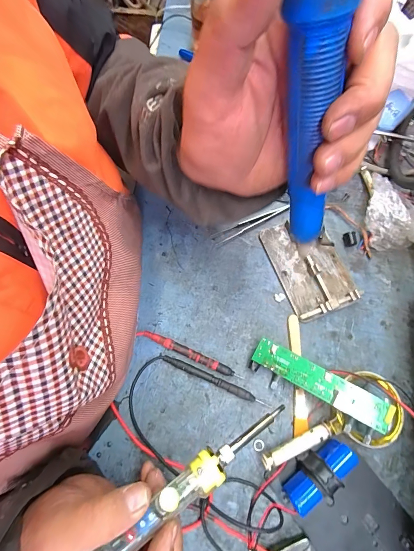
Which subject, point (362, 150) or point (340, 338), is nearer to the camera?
point (362, 150)

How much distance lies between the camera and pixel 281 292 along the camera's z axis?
343mm

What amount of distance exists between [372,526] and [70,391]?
0.294 m

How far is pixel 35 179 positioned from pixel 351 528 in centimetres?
37.4

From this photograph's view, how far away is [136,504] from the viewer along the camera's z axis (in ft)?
0.640

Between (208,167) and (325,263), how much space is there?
0.721 ft

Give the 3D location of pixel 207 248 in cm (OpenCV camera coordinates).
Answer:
(0.2, -3.3, 36.2)

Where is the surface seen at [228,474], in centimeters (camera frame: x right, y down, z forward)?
(2.2, 18.9, 28.6)

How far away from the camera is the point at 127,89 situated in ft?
0.770

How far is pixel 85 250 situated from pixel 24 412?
0.106m

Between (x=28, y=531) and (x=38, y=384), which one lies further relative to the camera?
(x=28, y=531)

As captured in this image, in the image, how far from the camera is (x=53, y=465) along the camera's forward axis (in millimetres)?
239

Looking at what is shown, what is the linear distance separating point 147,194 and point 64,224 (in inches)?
7.60

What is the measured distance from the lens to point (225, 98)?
0.484ft

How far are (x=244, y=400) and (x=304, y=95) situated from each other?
0.269 m

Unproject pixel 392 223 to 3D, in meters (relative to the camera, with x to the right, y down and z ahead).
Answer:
(0.211, -0.060, 0.334)

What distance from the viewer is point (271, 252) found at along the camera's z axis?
0.357 metres

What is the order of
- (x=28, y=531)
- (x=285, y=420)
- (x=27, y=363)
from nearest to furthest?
(x=27, y=363) < (x=28, y=531) < (x=285, y=420)

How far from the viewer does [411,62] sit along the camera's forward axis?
0.326 meters

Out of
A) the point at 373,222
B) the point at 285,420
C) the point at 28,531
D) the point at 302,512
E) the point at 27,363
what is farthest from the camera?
the point at 373,222

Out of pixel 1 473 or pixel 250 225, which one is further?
pixel 250 225

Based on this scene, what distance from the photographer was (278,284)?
1.139 feet

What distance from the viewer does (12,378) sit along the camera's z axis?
0.511ft
